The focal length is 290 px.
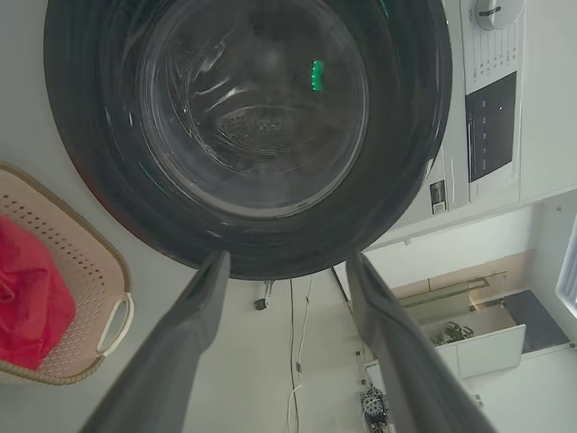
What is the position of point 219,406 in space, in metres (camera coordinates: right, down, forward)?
(-0.195, 0.545, 0.804)

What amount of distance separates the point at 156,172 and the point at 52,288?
22.6 cm

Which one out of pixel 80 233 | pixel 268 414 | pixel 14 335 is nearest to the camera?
pixel 14 335

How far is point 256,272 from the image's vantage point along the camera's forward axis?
0.445 metres

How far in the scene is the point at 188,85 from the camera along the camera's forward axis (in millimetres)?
414

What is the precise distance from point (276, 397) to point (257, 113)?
3.726 feet

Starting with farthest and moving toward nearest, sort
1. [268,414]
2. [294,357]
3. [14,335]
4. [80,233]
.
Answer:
[294,357]
[268,414]
[80,233]
[14,335]

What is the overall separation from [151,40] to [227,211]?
235mm

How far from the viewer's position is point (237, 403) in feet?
2.929

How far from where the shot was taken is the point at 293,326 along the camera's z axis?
1.647 meters

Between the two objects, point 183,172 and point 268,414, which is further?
point 268,414

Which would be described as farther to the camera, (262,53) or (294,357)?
(294,357)

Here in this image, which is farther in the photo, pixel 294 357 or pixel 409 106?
pixel 294 357

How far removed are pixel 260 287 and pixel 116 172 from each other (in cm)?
110.7

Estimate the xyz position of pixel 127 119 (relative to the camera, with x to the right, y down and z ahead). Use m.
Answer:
(-0.207, -0.125, 0.383)

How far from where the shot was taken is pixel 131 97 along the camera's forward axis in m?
0.377

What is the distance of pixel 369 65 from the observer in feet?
1.171

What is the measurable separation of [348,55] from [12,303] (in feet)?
1.724

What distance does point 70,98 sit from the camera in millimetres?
352

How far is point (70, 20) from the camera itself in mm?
314

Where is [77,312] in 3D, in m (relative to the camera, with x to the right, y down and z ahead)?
(-0.349, 0.160, 0.475)

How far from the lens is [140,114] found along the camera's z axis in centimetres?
39.1

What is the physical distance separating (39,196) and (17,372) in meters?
0.228
